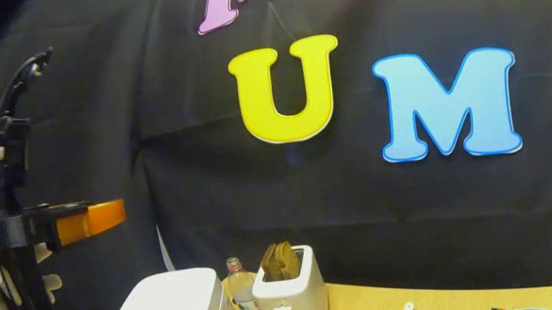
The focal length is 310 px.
Compared with point x=358, y=123, point x=225, y=25 is farther from the lens by 20 centimeters.
Point x=489, y=202 and point x=448, y=121 are 25 centimeters apart.
The depth of point x=159, y=237 is 112 centimeters.
